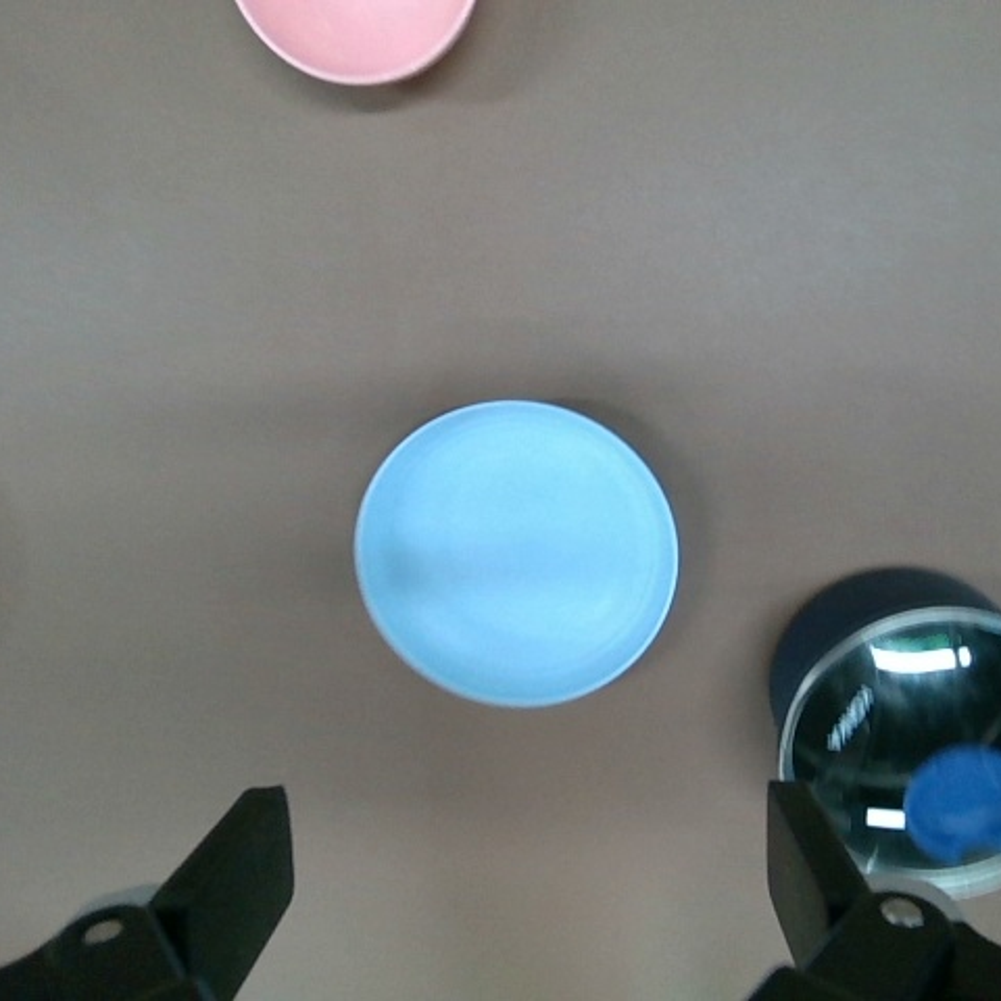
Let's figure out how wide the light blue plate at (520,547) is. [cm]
Probably around 19.9 cm.
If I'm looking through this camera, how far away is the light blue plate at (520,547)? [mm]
Its depth is about 514 mm.
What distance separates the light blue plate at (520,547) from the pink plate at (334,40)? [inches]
Estimated: 12.2 in.
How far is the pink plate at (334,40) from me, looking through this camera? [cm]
Approximately 44.5 cm.
